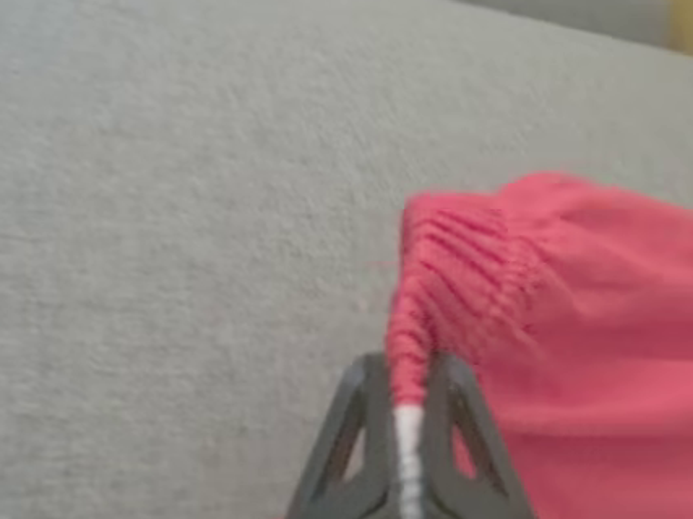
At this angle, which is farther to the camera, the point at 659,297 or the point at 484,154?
the point at 484,154

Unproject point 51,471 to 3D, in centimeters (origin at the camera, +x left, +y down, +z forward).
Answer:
(5.8, 4.2, 15.7)

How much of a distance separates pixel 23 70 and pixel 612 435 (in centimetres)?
19.2

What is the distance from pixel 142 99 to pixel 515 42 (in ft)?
0.60

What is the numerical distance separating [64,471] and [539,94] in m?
0.24

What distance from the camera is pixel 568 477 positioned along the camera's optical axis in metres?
0.14

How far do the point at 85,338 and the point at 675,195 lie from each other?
8.60 inches

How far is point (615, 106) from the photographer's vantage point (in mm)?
335

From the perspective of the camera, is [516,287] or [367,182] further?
[367,182]

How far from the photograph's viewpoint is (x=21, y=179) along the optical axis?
0.678 feet

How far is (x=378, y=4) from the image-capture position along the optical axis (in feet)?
1.12

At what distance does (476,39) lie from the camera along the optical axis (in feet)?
1.13

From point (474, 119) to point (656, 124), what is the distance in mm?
98

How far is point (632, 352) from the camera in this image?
0.15m

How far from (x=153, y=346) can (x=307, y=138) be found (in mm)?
96

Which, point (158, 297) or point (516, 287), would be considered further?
point (158, 297)

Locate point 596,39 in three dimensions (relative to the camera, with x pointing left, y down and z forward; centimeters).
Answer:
(-12.4, -10.8, 38.9)

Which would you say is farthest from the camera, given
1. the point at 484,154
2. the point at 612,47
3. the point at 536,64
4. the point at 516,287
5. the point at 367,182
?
the point at 612,47

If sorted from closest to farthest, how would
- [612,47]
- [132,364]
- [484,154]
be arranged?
1. [132,364]
2. [484,154]
3. [612,47]

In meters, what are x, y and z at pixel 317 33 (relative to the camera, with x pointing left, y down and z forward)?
(0.010, -0.085, 0.304)

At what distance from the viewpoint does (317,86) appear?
0.28m

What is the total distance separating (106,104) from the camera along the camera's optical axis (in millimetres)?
236

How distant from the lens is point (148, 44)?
0.27 meters
